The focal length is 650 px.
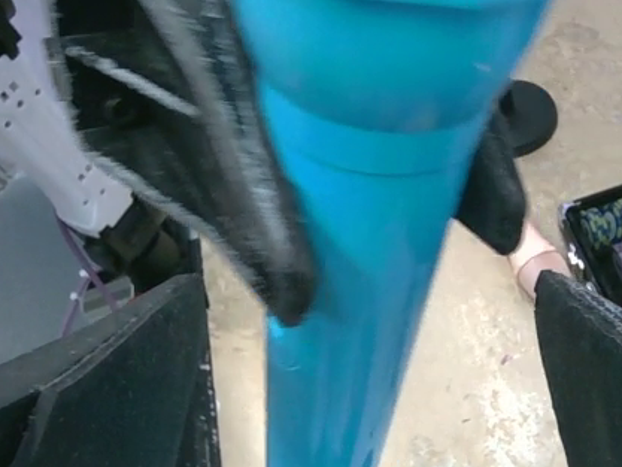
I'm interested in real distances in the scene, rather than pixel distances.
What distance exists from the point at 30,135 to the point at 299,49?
510 mm

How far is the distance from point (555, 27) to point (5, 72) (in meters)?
0.620

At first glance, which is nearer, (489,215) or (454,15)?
(454,15)

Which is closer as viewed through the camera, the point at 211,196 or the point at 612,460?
the point at 612,460

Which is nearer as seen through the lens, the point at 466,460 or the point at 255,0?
the point at 255,0

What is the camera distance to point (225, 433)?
2.099ft

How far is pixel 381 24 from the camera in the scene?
0.072 m

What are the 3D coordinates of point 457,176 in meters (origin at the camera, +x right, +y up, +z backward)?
(0.023, 0.009, -0.098)

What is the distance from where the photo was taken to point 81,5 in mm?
132

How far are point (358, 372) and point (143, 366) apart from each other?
0.139ft

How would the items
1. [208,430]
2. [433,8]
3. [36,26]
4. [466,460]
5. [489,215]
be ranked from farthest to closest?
[208,430] > [466,460] > [36,26] > [489,215] > [433,8]

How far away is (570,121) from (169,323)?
667 mm

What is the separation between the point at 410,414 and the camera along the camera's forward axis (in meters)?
0.586

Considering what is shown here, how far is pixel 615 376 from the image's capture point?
9.7 centimetres

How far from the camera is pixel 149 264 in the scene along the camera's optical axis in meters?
0.729

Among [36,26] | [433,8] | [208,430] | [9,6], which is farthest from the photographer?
[208,430]

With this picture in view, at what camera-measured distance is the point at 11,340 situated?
793mm

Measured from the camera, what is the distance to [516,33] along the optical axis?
73 millimetres

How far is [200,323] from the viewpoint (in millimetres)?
141

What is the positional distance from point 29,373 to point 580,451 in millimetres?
86

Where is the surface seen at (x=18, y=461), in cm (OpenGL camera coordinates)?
(-3.1, -2.4, -7.3)

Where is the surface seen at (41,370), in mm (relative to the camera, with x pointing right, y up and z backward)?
(-36, -18, -91)

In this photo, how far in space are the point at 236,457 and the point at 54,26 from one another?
0.551m
